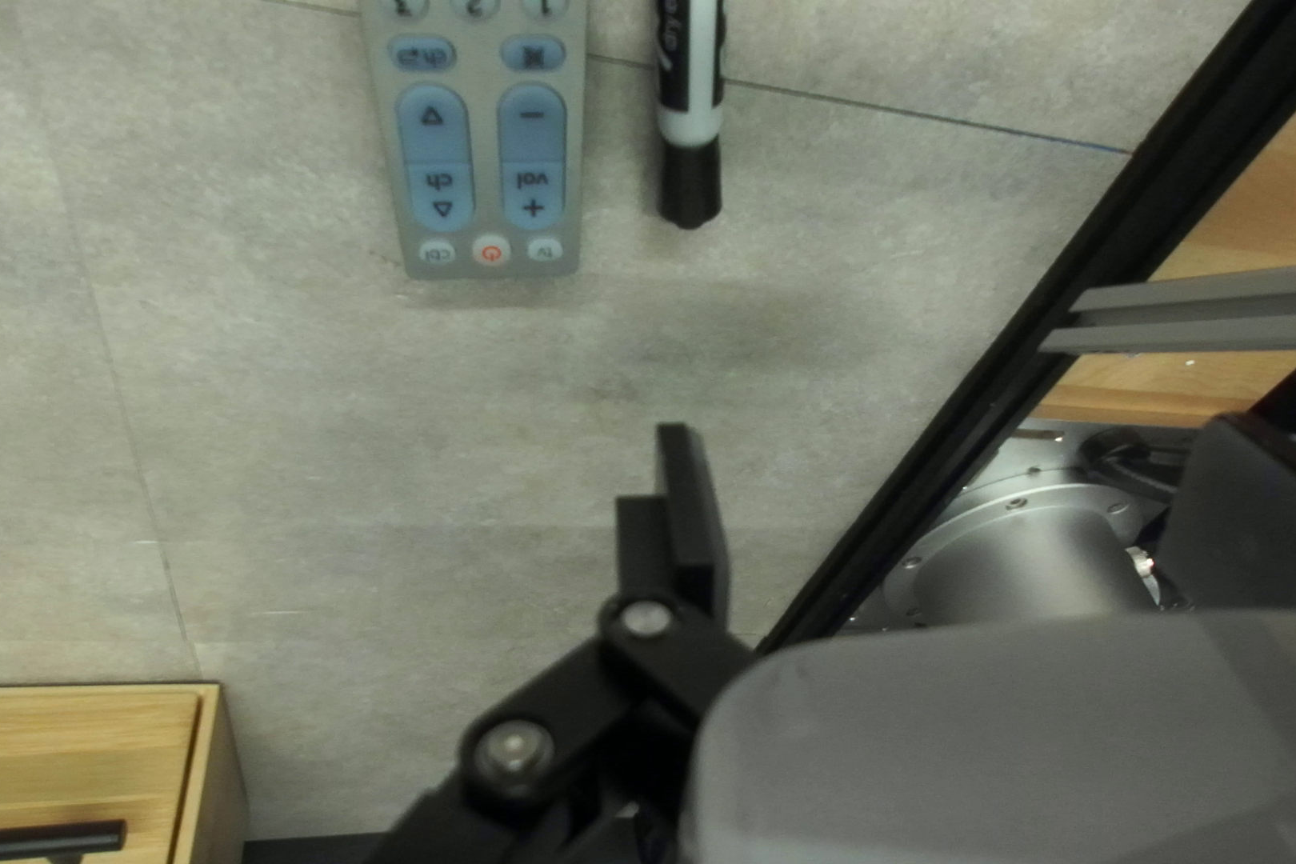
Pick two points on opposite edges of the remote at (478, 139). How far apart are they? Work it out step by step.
Actual size ≈ 4.6 cm
Edge pixels: (384, 139), (582, 139)
Size in the image = 582 − 384 = 198 px
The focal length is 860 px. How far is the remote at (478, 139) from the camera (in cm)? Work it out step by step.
Depth = focal length × actual size ÷ size in the image = 860 × 4.6 ÷ 198 = 20.0 cm
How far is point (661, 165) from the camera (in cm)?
22.6
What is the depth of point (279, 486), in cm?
32.5
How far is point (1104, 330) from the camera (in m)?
0.270
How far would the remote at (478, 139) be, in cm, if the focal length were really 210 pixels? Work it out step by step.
Depth = focal length × actual size ÷ size in the image = 210 × 4.6 ÷ 198 = 4.9 cm
